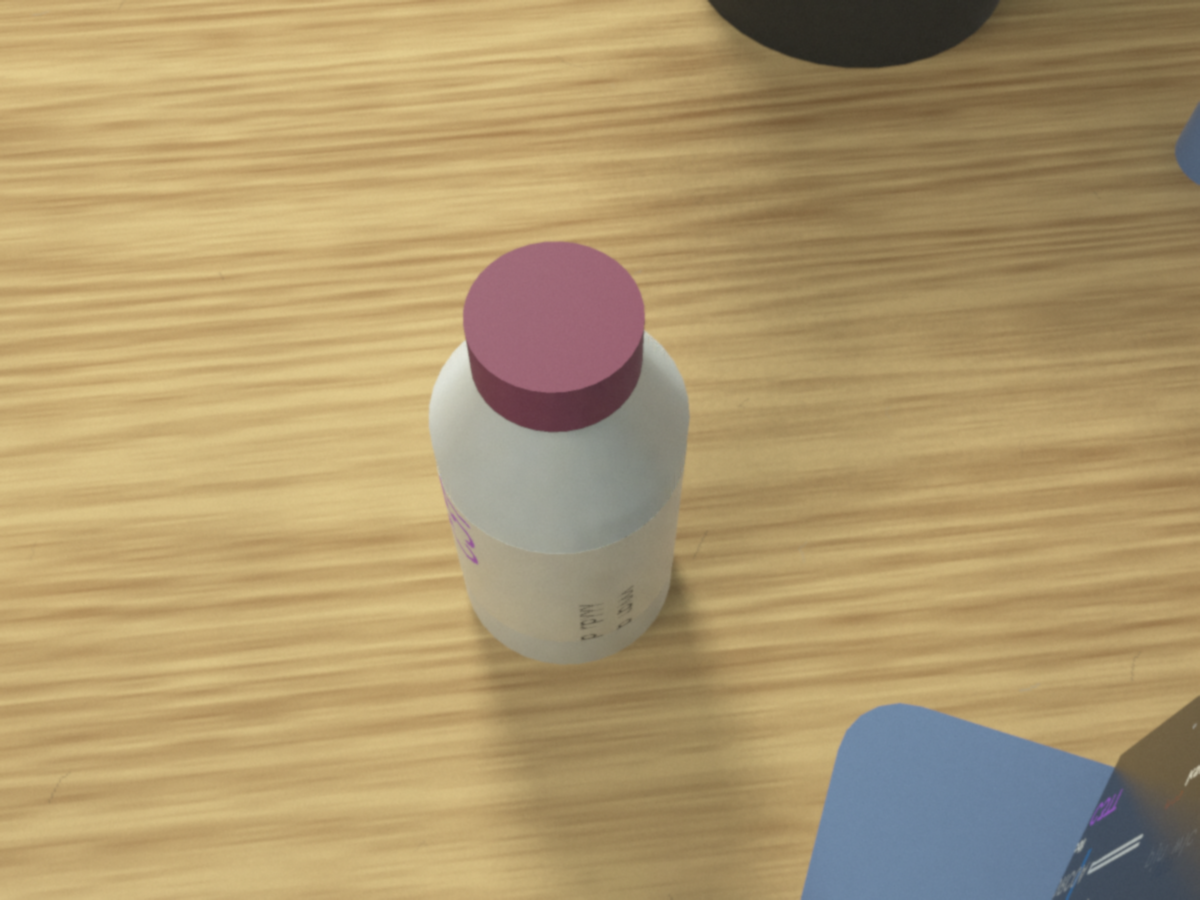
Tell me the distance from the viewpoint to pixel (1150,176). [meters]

0.360 meters.

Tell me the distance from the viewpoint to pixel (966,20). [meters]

0.371 meters.

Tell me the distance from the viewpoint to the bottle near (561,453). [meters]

0.220 meters.

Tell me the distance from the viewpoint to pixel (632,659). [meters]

0.293 meters.

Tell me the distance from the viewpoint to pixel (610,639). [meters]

0.284 meters.

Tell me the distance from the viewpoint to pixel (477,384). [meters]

0.218 meters.

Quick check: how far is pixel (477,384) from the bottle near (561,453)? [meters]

0.018 meters.

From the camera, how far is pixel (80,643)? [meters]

0.294 meters.

